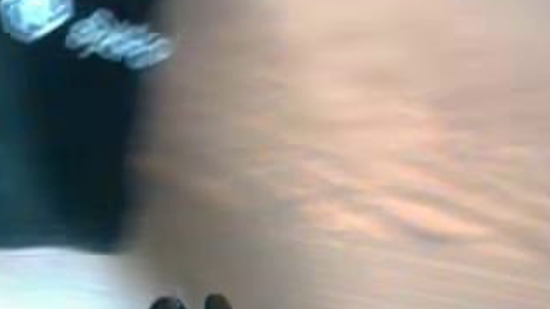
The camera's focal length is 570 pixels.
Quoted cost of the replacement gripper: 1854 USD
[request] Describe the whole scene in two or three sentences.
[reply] The photo is very blurry and shows a broad tan surface with streaky marks filling most of the right side. A dark object with whitish, scribble-like markings near its top is at the left, above a pale patch in the lower left corner. Two small dark rounded tips poke up from the bottom edge.
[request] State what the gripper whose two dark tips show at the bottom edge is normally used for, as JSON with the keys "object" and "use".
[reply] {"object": "gripper", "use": "grasping and holding things"}
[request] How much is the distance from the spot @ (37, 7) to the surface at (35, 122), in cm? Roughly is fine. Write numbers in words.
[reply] Five centimetres
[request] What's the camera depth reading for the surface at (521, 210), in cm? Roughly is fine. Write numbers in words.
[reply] Thirty-three centimetres
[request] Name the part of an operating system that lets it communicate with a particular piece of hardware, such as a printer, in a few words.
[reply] A device driver
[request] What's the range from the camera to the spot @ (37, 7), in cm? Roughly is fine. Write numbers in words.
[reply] Twenty-three centimetres
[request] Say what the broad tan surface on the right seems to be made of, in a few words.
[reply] Possibly wood
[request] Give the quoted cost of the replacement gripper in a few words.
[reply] 1854 USD
